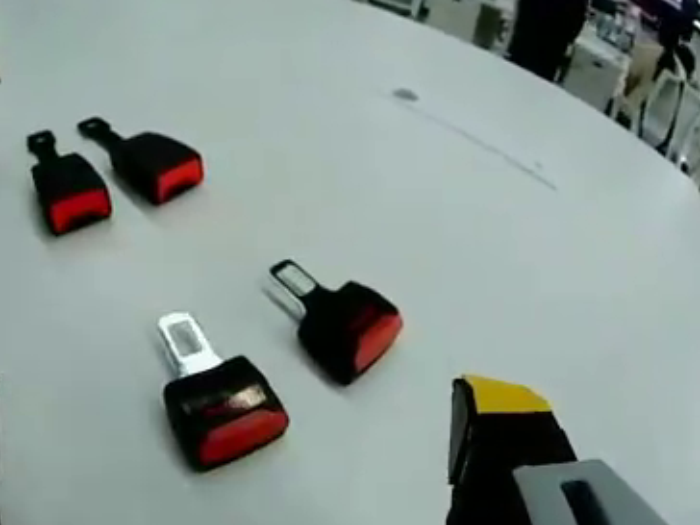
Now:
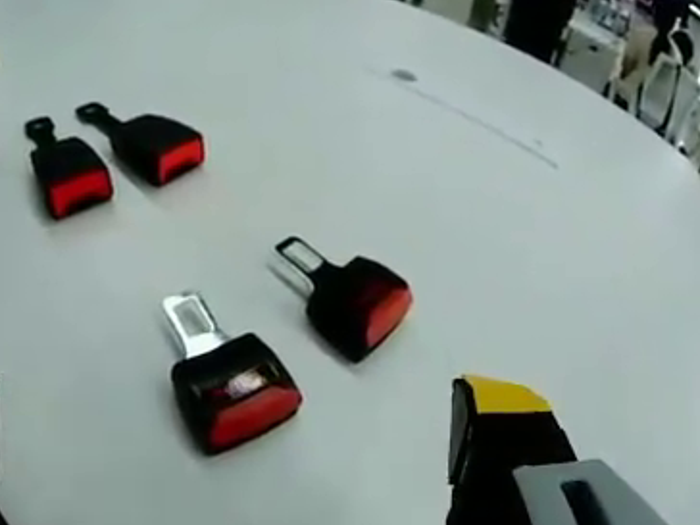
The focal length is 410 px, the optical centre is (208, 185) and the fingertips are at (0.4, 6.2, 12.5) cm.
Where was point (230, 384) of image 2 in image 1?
[221, 405]
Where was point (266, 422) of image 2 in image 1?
[254, 442]
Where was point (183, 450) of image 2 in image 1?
[174, 467]
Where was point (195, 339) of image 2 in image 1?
[188, 359]
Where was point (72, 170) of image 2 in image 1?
[72, 187]
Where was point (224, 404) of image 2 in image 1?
[214, 424]
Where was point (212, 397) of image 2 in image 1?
[204, 416]
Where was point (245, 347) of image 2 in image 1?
[236, 369]
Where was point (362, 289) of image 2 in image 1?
[353, 314]
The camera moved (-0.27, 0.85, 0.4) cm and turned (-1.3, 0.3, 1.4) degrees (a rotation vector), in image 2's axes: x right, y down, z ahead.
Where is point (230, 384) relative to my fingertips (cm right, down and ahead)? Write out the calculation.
Match in image 1: (221, 405)
Lens distortion: too large to triangulate
Depth by eye ≈ 16.7 cm
Right of the camera ≈ 1.0 cm
Down from the camera ≈ 8.9 cm
From the fingertips = (right, down, depth) - fingertips = (1.0, 8.9, 16.7) - (0.4, 6.2, 12.5) = (0.6, 2.7, 4.2) cm
Between the fingers? no
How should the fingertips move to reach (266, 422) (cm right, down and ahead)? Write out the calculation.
Match in image 1: (254, 442)
Lens distortion: too large to triangulate
Depth by eye ≈ 16.4 cm
Right of the camera ≈ 2.7 cm
Down from the camera ≈ 10.8 cm
From the fingertips = (right, down, depth) - fingertips = (2.7, 10.8, 16.4) - (0.4, 6.2, 12.5) = (2.3, 4.6, 3.9) cm
Between the fingers? no
